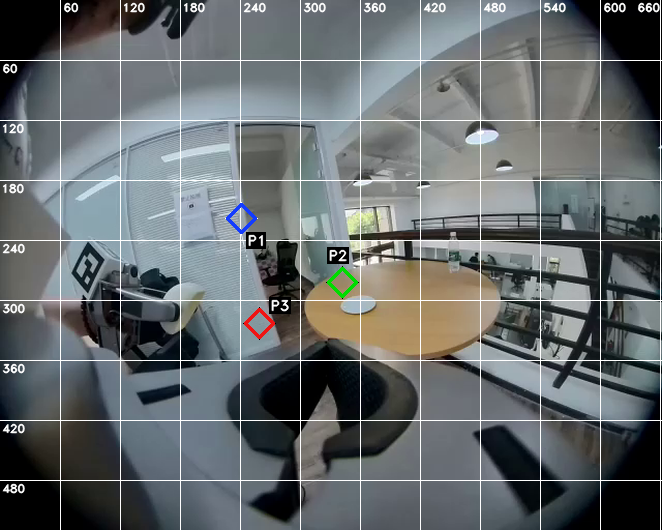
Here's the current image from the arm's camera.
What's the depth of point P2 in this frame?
around 1.02 m
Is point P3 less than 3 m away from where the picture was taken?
yes
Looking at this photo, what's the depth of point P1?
around 1.27 m
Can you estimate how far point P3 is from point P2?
around 1.03 m
